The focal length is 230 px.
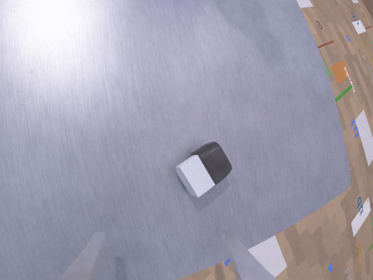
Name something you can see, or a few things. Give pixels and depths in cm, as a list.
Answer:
- plug (204,168): 15.2 cm

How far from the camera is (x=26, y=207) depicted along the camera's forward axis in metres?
0.123

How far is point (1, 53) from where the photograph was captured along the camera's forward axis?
0.126 meters

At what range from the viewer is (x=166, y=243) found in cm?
15.3

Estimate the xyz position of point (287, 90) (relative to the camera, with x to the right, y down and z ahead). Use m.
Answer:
(0.098, -0.047, 0.210)

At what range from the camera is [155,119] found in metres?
0.161

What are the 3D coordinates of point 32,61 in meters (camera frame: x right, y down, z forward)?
(-0.108, -0.057, 0.135)

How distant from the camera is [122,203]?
14.6 cm

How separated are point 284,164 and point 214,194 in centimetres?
7.4

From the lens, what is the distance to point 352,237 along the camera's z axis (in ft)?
0.757

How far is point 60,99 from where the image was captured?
0.459ft

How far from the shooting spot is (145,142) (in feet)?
0.515
